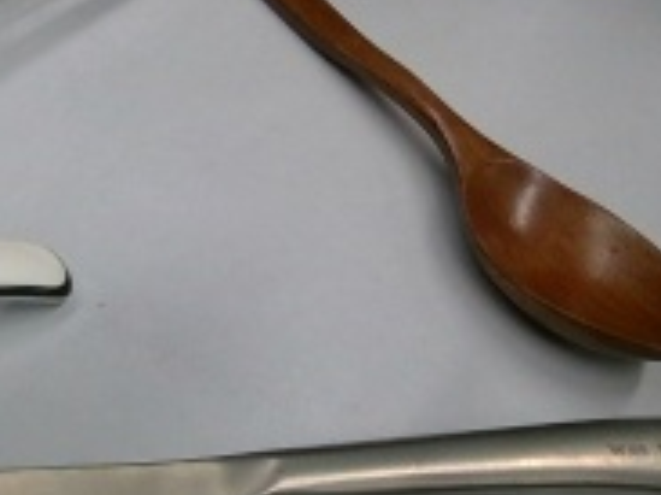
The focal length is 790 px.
How far away does the steel knife @ <272, 482> sit from the point where this was shot? Round it.
Around 14 cm.
Kindly provide the distance between point <482, 153> and the steel knife @ <272, 482>. Round it.
Around 10 cm.
distance camera point <196, 489>
Round it.
Around 13 cm.
Q: distance between point <124, 438> and the brown wooden spoon @ <543, 229>? Round it.
Around 10 cm.
Out of the brown wooden spoon @ <543, 229> and point <344, 135>, which is closer in?
The brown wooden spoon @ <543, 229>.
